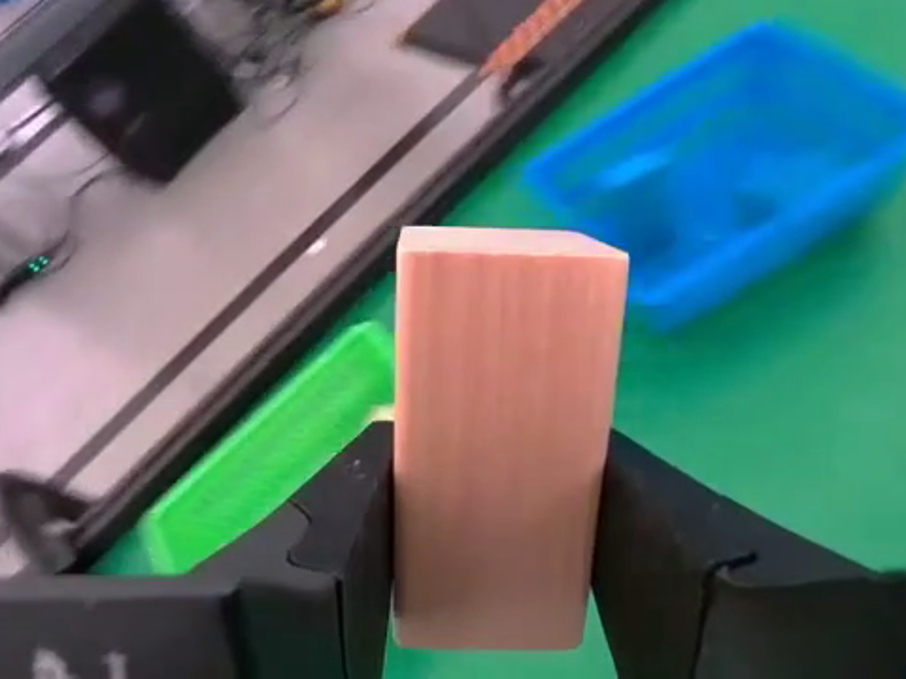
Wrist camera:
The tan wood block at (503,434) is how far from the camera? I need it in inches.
3.2in
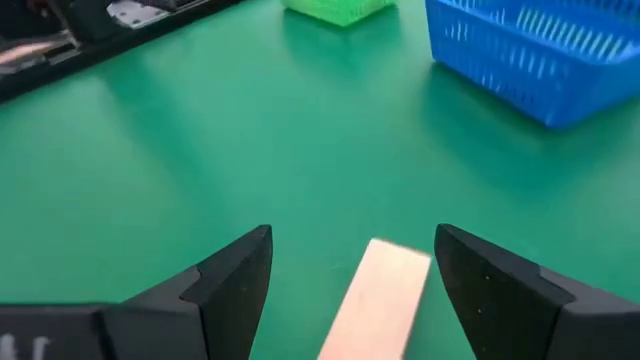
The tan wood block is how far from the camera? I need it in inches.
5.4in
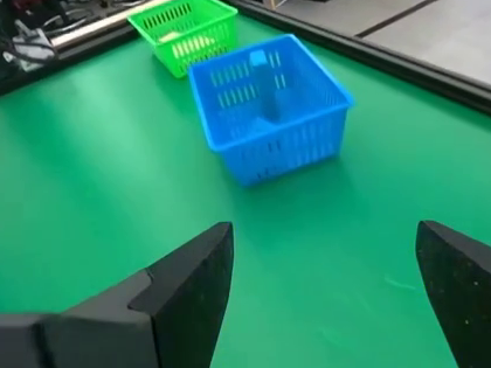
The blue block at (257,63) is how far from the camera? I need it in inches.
13.4in
